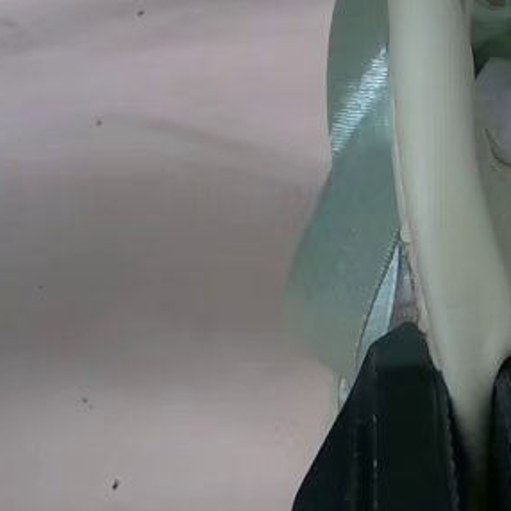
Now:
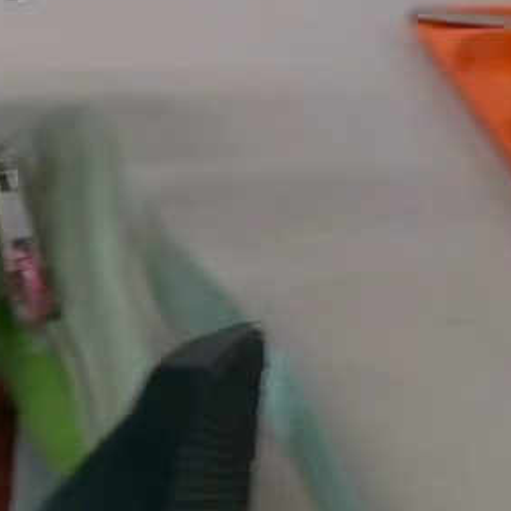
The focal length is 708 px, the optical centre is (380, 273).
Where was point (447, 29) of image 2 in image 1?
out of view
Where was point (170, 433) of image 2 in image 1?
on the gripper
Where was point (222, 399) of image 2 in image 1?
on the gripper
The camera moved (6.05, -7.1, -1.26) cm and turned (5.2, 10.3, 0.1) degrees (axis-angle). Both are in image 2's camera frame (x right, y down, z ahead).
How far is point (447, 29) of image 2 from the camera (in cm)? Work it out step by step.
Same point in image 1: out of view, so can't triangulate
Depth by eye ≈ 58.2 cm
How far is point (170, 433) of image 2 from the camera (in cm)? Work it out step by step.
Same point in image 1: it moves with the camera, so can't triangulate
Depth by eye ≈ 6.8 cm
